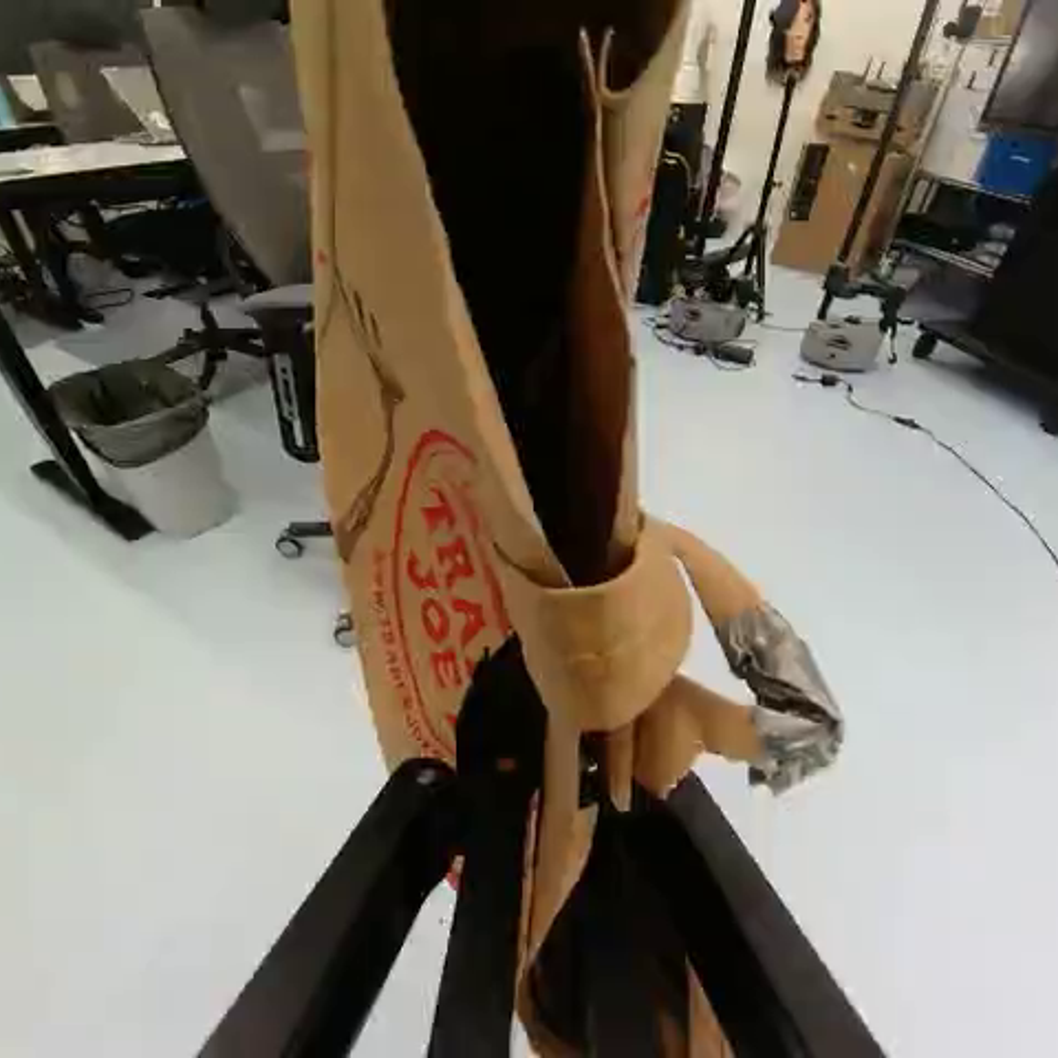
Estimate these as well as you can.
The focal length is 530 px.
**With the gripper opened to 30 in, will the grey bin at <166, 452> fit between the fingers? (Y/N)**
Y.

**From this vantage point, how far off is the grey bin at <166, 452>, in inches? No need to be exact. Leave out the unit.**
50

